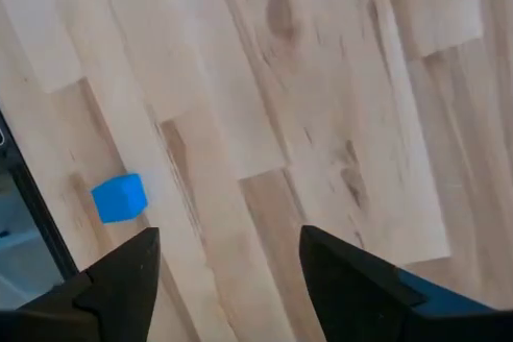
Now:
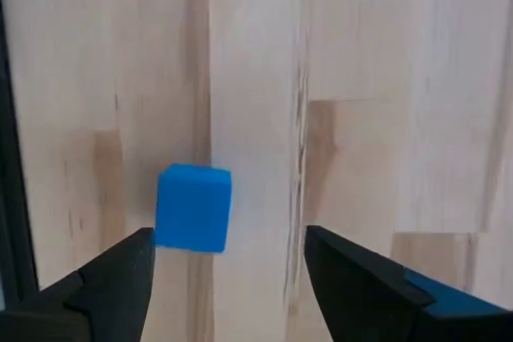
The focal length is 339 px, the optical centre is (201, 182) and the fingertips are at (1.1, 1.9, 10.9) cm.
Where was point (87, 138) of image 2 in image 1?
[66, 179]
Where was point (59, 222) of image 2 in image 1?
[70, 225]
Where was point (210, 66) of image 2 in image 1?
[105, 121]
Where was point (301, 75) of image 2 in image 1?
[150, 111]
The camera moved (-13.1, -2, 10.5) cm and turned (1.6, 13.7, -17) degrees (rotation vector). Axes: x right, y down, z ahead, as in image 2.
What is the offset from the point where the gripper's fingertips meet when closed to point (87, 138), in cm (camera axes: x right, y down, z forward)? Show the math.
Match in image 1: (66, 179)
Lens distortion: small
Without the rotation = (66, 179) rotated by (-1.6, -13.7, 17) degrees = (-32, 131)
Shift in x = -32 - 87 = -119 px
Pixels from centre = -32 - 201 = -233 px
Depth = (focal length * move right - pixels from centre * move ahead) / shift = (339 * (-13.1) - (-233) * 10.5) / (-119) = (-4440.9 - (-2446.5)) / (-119) = -1994.4 / (-119) = 16.8 cm
Right of the camera = (x - centre x) * depth / focal length = (87 - 201) * 16.8 / 339 = -5.6 cm
Down from the camera = (y - centre y) * depth / focal length = (138 - 182) * 16.8 / 339 = -2.2 cm
Offset = (right, down, depth) - fingertips = (-5.6, -2.2, 16.8) - (1.1, 1.9, 10.9) = (-6.7, -4.1, 5.9) cm
Would the fingertips close on that exact spot? no
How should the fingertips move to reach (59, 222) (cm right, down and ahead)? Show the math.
Match in image 1: (70, 225)
Lens distortion: small
Without the rotation = (70, 225) rotated by (-1.6, -13.7, 17) degrees = (-44, 182)
Shift in x = -44 - 59 = -103 px
Pixels from centre = -44 - 201 = -245 px
Depth = (focal length * move right - pixels from centre * move ahead) / shift = (339 * (-13.1) - (-245) * 10.5) / (-103) = (-4440.9 - (-2572.5)) / (-103) = -1868.4 / (-103) = 18.1 cm
Right of the camera = (x - centre x) * depth / focal length = (59 - 201) * 18.1 / 339 = -7.6 cm
Down from the camera = (y - centre y) * depth / focal length = (222 - 182) * 18.1 / 339 = 2.1 cm
Offset = (right, down, depth) - fingertips = (-7.6, 2.1, 18.1) - (1.1, 1.9, 10.9) = (-8.7, 0.2, 7.2) cm
Would the fingertips close on that exact spot? no
